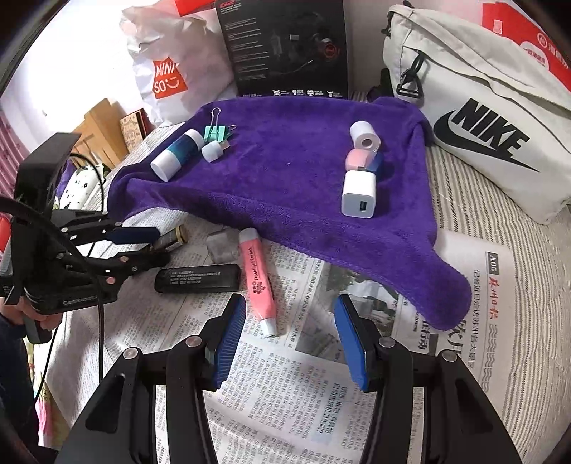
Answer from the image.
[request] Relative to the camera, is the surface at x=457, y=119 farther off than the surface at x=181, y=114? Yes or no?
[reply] no
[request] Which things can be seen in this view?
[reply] Purple padded piece, pink stick, black flat stick, small containers, white bags, black gripper
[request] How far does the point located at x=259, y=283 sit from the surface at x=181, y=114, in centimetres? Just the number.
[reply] 40.3
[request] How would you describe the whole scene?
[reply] A purple, cushion-like piece with a few small items on it rests on a light striped surface with grey patches. A pink stick and a black flat stick lie in front of it, with white bags behind. Black gripper fingers reach in from the bottom, and a black device is at the left.
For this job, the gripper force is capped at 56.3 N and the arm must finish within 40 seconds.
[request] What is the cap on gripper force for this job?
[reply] 56.3 N
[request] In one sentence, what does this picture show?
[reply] A black gripper reaches over a pale striped surface holding small items, a purple cushion-like piece and white bags.
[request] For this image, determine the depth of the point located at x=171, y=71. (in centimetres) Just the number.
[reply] 26.5
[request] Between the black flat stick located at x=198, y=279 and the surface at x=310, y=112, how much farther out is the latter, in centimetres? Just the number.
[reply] 11.2
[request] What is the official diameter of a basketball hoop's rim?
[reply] 18 inches (about 45.7 cm)
